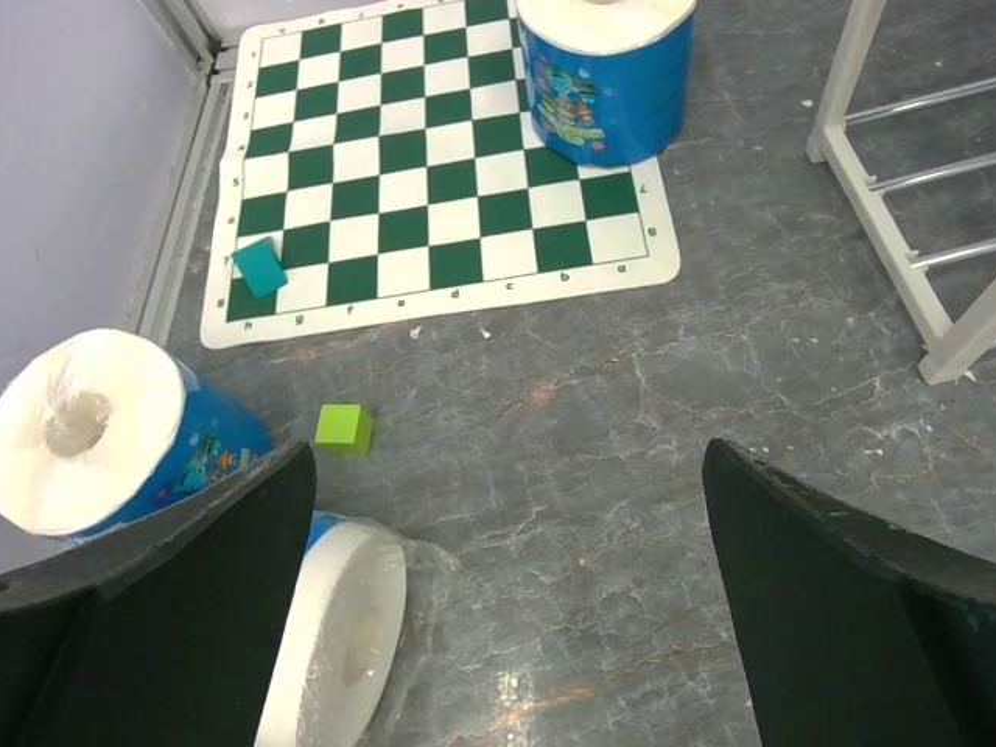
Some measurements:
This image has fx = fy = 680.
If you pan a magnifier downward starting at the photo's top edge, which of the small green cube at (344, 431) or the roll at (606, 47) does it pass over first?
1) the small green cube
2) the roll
2)
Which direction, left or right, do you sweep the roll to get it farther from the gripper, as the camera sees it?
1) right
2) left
1)
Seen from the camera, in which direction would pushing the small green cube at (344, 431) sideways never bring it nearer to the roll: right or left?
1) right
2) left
2)
